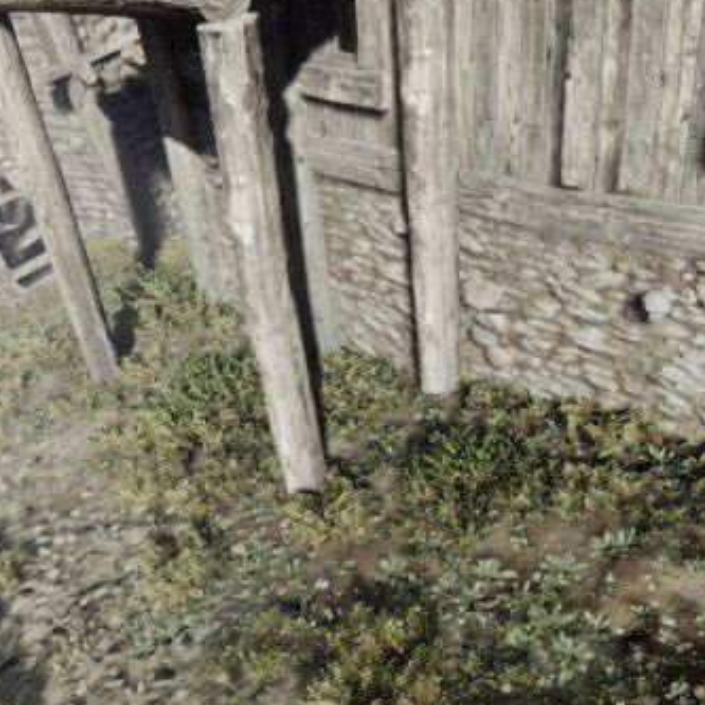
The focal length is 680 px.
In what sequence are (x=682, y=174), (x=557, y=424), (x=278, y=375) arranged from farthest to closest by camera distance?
1. (x=557, y=424)
2. (x=278, y=375)
3. (x=682, y=174)

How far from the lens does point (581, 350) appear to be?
6.30 m

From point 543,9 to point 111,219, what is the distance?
1076 cm

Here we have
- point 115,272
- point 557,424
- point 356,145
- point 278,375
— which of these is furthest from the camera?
point 115,272

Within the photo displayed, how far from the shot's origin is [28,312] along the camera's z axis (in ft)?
42.4

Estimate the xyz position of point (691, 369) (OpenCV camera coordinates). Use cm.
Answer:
(286, 15, 555)

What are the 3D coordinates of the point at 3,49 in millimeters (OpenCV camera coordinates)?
(-3779, -3269, 7850)

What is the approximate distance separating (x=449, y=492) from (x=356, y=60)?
445 cm

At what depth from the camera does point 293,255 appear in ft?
28.0

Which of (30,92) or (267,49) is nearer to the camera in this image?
(267,49)

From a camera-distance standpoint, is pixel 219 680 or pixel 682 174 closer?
pixel 682 174

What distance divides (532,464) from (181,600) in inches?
136

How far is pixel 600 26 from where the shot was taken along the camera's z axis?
491 cm

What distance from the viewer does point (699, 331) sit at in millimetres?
5343

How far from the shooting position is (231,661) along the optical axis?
5429mm

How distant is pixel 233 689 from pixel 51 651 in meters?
2.25

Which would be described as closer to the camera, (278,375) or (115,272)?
(278,375)

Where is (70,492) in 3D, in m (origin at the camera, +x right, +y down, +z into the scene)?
(-3.50, 1.78, 8.62)

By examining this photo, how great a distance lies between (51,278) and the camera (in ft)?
45.5

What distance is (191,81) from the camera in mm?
9206

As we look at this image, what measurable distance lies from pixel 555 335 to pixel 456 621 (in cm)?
289

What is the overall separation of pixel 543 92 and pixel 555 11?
22.6 inches

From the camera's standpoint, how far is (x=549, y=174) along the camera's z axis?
18.8ft
